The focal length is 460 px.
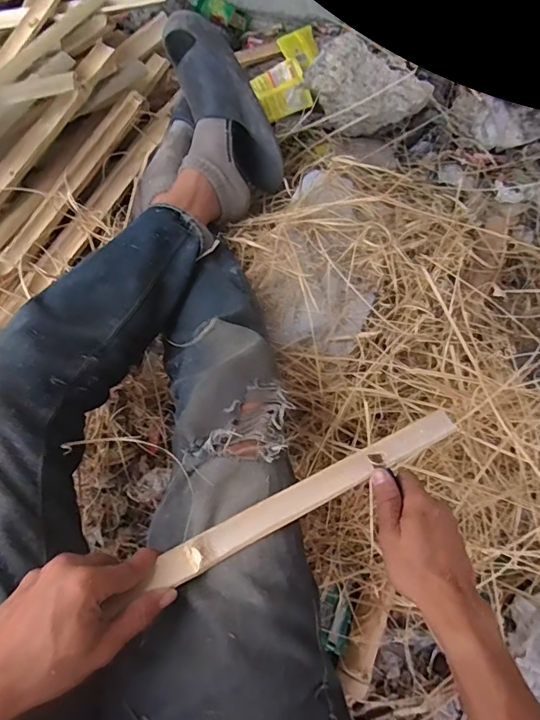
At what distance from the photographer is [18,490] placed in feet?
1.355

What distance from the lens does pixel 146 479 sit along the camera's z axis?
0.686 meters

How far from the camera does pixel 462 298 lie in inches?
27.92

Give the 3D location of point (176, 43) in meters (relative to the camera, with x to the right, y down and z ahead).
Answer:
(-0.136, -0.461, 0.675)

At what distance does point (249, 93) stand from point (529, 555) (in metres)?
0.779

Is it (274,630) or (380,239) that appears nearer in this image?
(274,630)

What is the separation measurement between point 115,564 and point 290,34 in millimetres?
1047

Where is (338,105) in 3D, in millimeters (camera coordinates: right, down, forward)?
(133, -491, 897)

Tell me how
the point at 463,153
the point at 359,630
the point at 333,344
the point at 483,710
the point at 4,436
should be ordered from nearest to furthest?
the point at 483,710, the point at 4,436, the point at 359,630, the point at 333,344, the point at 463,153

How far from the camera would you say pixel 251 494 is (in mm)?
445

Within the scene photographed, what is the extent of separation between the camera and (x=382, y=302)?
69.9cm

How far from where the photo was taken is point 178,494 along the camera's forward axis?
0.453 m

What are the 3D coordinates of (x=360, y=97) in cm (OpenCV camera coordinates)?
(17.6, -51.3, 90.6)

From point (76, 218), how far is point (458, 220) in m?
0.626

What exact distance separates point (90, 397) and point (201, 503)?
182mm

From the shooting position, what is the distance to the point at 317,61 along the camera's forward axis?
89.3 centimetres

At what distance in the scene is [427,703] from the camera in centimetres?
59.2

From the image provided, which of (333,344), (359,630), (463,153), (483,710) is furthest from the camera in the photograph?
(463,153)

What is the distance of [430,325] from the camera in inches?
26.59

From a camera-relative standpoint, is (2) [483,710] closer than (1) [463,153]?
Yes

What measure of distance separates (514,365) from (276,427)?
42.2 cm

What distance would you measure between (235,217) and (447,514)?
1.766 feet

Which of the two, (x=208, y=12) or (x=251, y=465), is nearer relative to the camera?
(x=251, y=465)
